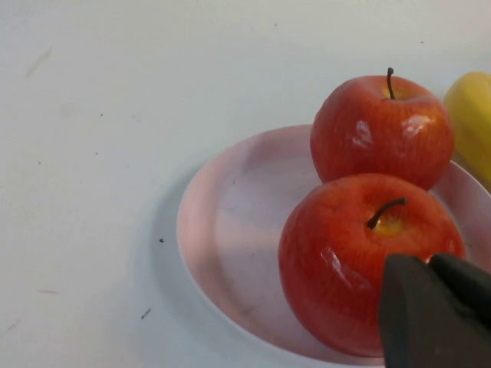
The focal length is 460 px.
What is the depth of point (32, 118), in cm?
36.7
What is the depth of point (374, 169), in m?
0.245
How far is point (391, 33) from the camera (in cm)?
49.1
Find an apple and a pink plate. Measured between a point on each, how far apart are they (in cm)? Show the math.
Apple: pixel (357, 218), depth ≈ 19.2 cm
Pink plate: pixel (239, 201), depth ≈ 29.8 cm
Offset across the image ≈ 4.9 cm
Depth offset = 29.8 - 19.2 = 10.6 cm
Distance = √(offset across the image² + depth offset²) = √(4.9² + 10.6²) = 11.7 cm
